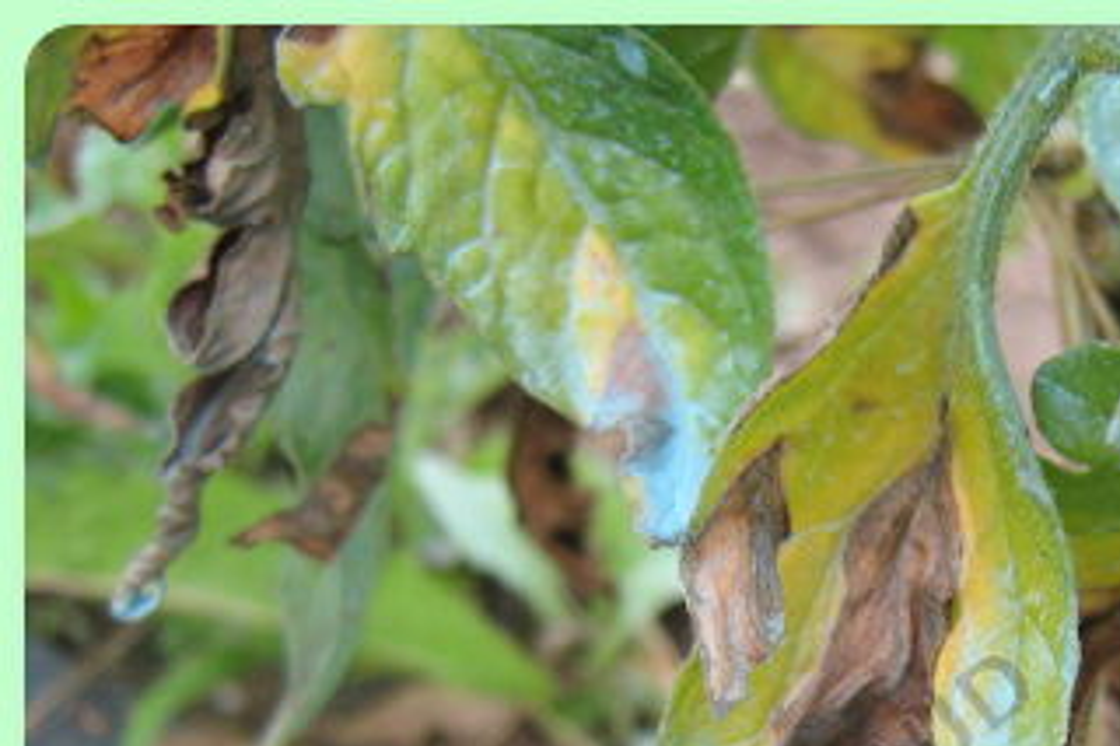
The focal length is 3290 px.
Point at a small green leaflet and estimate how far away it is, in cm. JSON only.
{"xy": [568, 218], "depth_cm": 30.0}
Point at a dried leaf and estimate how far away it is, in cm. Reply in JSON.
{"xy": [225, 292], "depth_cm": 32.2}
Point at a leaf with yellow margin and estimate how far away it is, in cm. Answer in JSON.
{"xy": [862, 649], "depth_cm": 29.2}
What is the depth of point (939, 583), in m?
0.287
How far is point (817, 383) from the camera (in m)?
0.280
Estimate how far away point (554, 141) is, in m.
0.303
